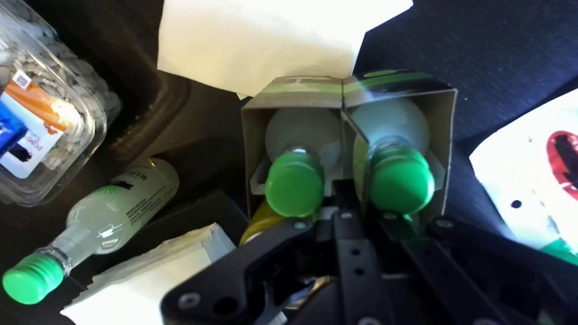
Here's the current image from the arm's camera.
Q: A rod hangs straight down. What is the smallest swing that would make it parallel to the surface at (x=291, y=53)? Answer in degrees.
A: 89 degrees
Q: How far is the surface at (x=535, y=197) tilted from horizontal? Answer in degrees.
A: 7 degrees
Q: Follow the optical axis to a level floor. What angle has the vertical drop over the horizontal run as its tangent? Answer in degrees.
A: 67 degrees
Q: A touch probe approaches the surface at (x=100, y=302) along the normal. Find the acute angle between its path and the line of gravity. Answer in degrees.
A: 5 degrees
